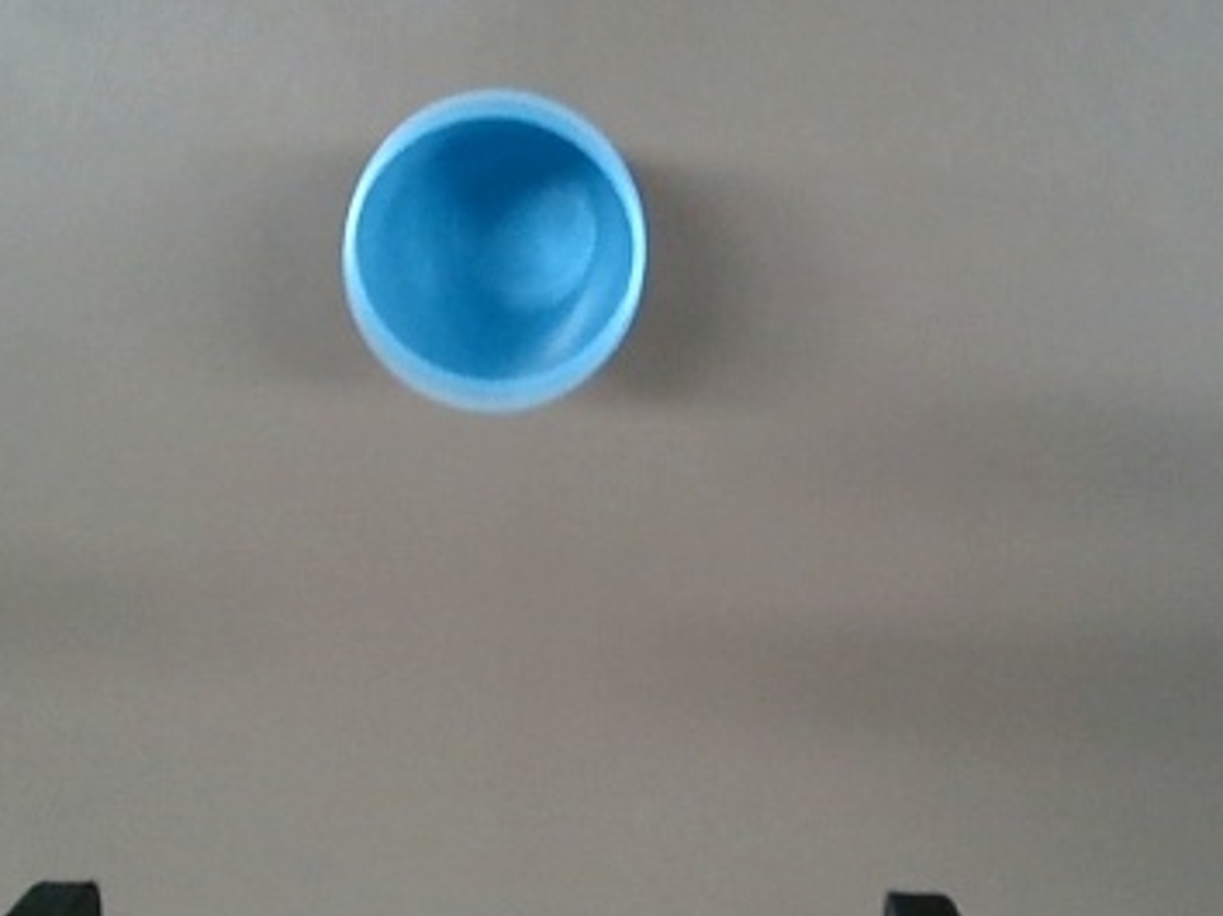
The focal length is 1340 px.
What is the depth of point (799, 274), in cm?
45.1
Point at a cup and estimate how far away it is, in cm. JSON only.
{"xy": [495, 250], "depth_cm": 45.1}
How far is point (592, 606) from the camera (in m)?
0.48
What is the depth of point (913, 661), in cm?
47.6
